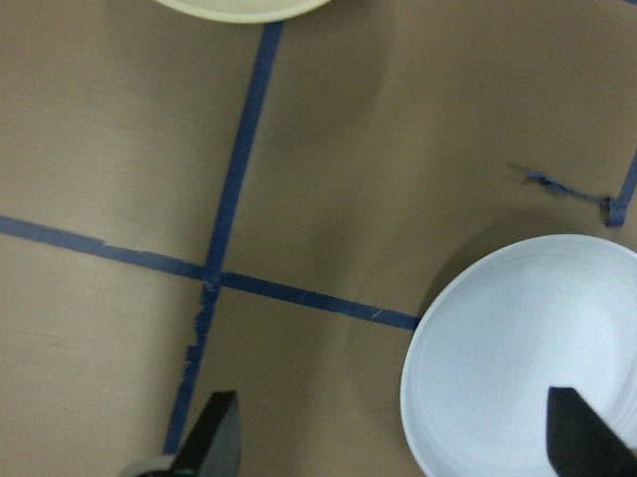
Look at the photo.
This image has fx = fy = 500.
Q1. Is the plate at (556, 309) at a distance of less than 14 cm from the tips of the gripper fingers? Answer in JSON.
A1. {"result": false}

